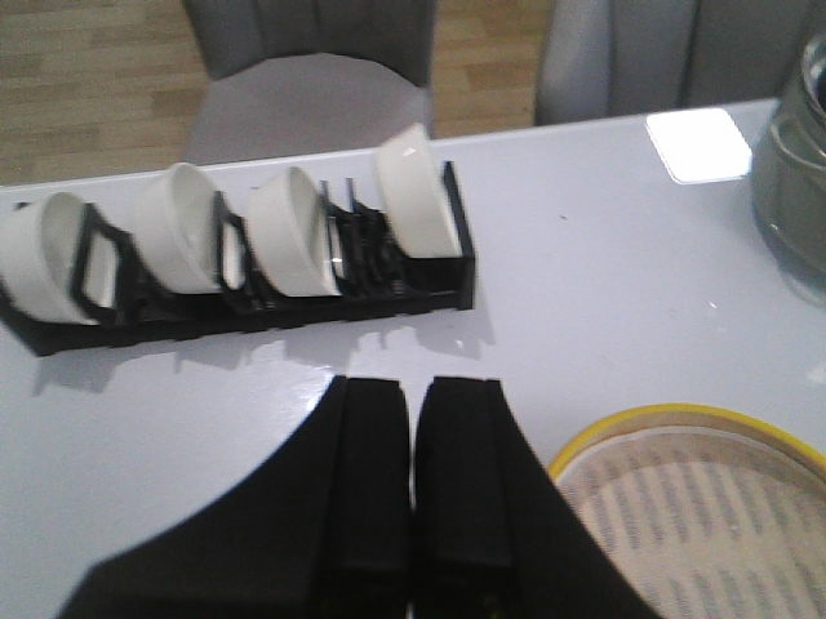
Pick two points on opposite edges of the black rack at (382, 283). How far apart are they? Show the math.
Physical size ≈ 11.5 cm
Edges: (229, 210), (242, 331)
Apparent size = sqrt((242 - 229)^2 + (331 - 210)^2) = 122 px
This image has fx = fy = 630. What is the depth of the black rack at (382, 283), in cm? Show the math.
Depth = focal length * physical size / apparent size = 630 * 11.5 / 122 = 59.4 cm
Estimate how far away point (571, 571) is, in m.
0.07
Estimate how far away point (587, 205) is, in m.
0.67
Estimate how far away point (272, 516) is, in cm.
7.6
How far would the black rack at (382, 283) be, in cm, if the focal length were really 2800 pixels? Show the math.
Depth = focal length * physical size / apparent size = 2800 * 11.5 / 122 = 263.9 cm
